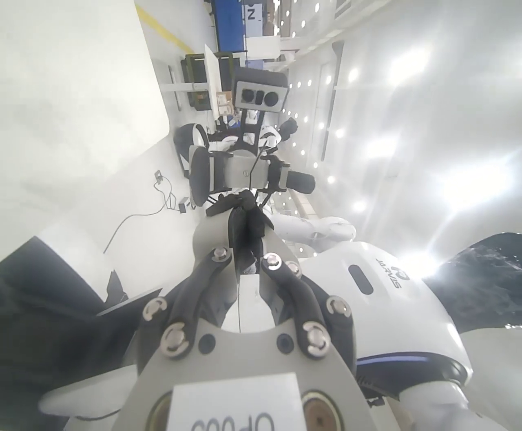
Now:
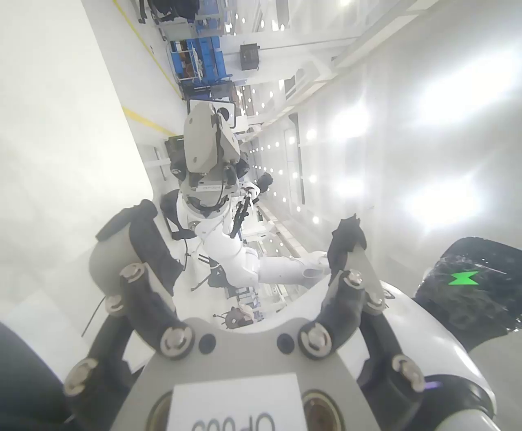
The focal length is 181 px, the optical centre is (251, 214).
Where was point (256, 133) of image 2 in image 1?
[288, 64]
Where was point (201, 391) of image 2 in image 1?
on the gripper
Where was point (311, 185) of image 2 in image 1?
[336, 140]
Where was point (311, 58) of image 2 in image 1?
out of view
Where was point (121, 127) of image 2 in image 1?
[132, 30]
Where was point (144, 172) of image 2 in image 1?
[159, 97]
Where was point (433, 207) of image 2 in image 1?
[463, 186]
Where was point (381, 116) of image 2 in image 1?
[449, 60]
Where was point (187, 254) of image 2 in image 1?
hidden
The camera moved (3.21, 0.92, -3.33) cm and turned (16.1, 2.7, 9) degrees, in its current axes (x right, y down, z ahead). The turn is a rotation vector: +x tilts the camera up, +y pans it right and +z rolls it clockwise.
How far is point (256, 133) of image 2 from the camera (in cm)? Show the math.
Match in image 1: (288, 64)
Lens distortion: small
Without the rotation = (288, 64) rotated by (-16.1, -2.7, -9) degrees = (258, 133)
Shift in x = 258 - 256 = 2 px, too small to triangulate
Depth ≈ 836.2 cm
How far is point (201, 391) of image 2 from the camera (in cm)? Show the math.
Match in image 1: it moves with the camera, so can't triangulate
Depth ≈ 4.9 cm
